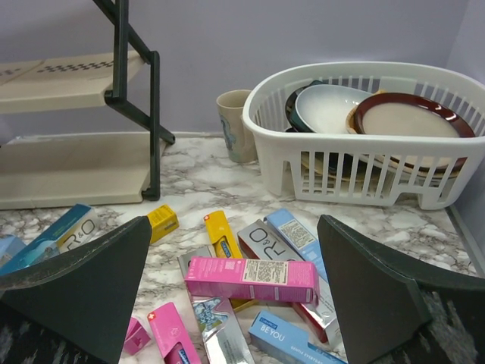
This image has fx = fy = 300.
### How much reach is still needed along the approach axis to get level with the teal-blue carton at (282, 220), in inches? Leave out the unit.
7.3

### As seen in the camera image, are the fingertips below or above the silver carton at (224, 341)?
above

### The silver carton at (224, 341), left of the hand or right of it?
left

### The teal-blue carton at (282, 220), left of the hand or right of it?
right

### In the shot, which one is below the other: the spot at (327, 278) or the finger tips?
the spot at (327, 278)

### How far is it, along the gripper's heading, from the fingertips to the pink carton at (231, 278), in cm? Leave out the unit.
6.6

